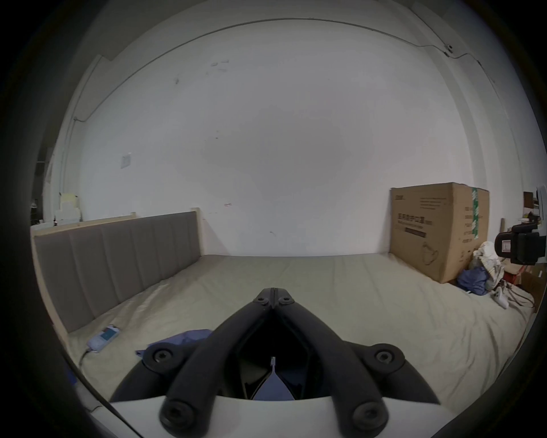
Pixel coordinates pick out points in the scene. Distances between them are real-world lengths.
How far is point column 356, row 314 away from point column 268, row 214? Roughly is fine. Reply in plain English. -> Roughly 0.87 m in a straight line.
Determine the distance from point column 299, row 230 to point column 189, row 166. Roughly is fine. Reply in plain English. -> Around 1.05 m.
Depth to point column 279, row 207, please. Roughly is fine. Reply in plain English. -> Roughly 1.15 m from the viewpoint.
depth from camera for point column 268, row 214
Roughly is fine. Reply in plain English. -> Point column 268, row 214 sits about 1.17 m away.
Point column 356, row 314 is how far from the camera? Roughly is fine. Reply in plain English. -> About 0.45 m.
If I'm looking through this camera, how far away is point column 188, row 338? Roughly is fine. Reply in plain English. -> Around 0.34 m.
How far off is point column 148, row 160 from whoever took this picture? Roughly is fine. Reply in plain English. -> Point column 148, row 160 sits about 1.25 m away.
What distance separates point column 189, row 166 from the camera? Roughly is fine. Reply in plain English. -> The depth is 1.20 m.
